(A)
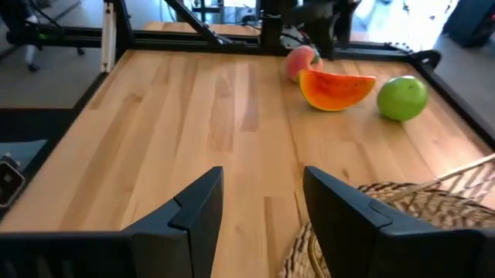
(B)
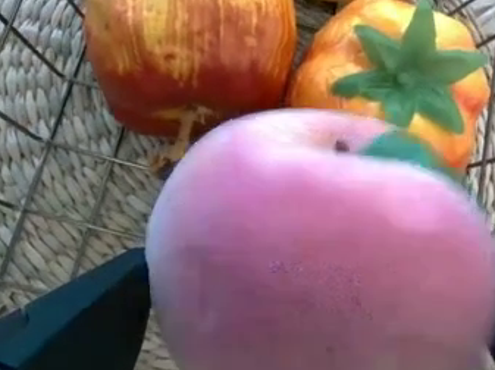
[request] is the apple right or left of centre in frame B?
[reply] right
